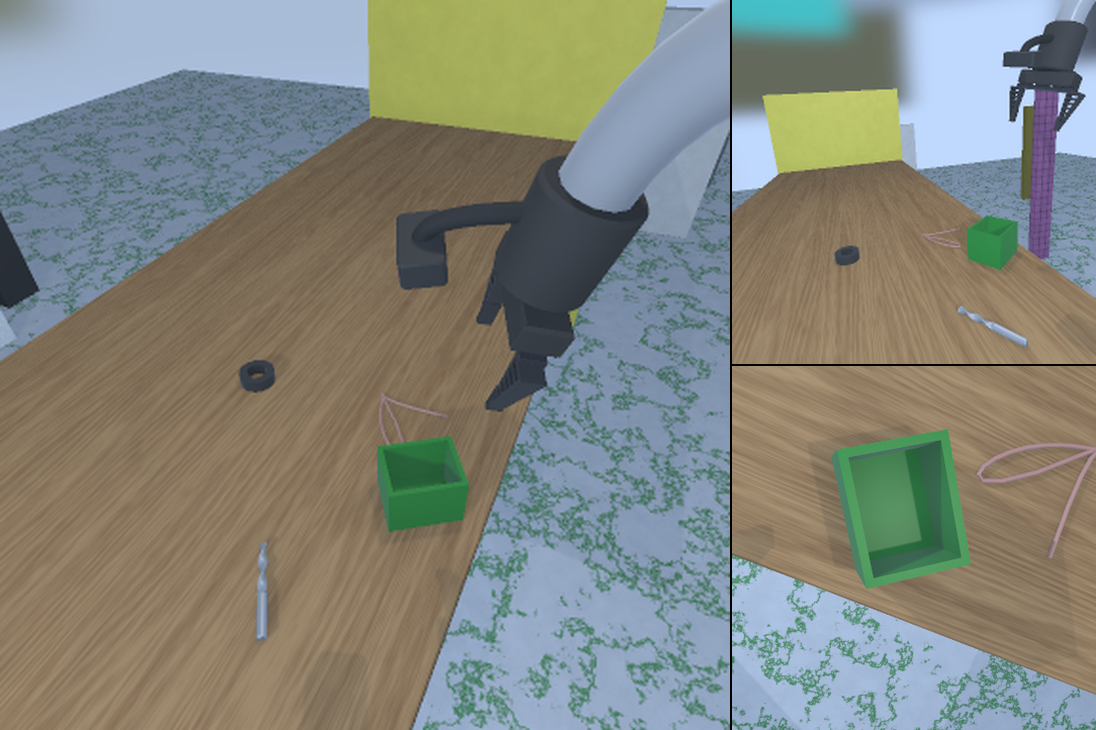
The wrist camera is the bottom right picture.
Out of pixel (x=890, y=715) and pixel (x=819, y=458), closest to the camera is pixel (x=819, y=458).
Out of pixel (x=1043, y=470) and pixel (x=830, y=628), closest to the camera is pixel (x=1043, y=470).
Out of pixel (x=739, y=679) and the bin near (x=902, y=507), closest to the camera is the bin near (x=902, y=507).
